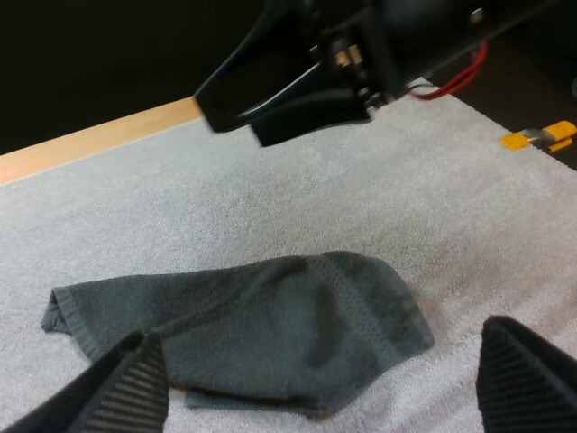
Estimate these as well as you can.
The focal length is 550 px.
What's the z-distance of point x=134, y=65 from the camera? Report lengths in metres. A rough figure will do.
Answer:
0.85 m
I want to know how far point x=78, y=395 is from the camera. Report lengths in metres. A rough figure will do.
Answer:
0.08 m
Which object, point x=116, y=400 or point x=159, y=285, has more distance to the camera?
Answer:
point x=159, y=285
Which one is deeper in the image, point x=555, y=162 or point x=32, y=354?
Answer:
point x=555, y=162
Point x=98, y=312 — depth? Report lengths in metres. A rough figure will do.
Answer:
0.49 m
